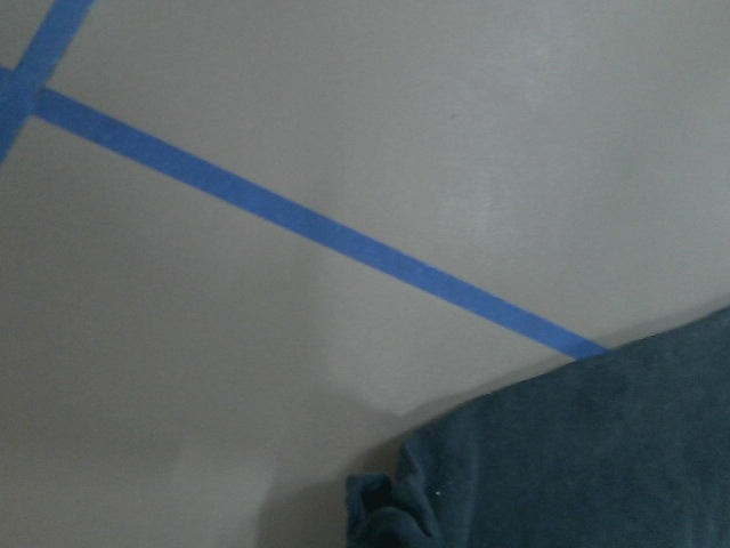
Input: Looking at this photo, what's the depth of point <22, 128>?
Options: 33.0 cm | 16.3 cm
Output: 16.3 cm
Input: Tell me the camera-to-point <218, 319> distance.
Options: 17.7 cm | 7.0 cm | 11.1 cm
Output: 17.7 cm
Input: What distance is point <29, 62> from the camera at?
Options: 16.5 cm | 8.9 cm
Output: 16.5 cm
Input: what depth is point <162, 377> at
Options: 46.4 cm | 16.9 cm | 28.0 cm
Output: 16.9 cm
